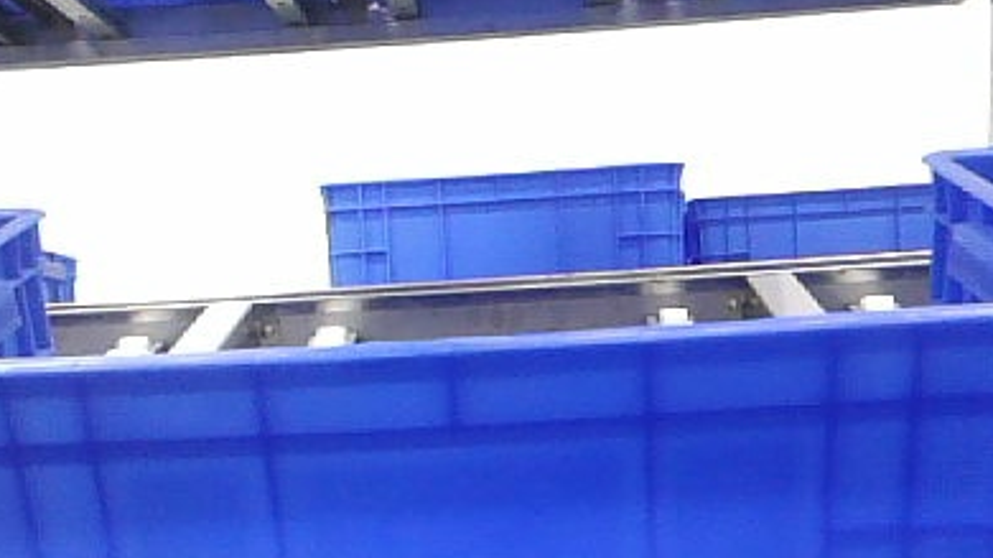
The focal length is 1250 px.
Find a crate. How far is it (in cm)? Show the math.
Pixel: (556, 222)
Endpoints: (329, 236), (680, 213)
Size in the image = sqrt((680 - 329)^2 + (236 - 213)^2) = 352 px
Real size: about 42.3 cm
Distance = focal length * real size / size in the image = 1250 * 42.3 / 352 = 150.2 cm
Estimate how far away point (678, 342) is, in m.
0.44
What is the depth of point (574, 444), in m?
0.45
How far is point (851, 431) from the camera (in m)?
0.45
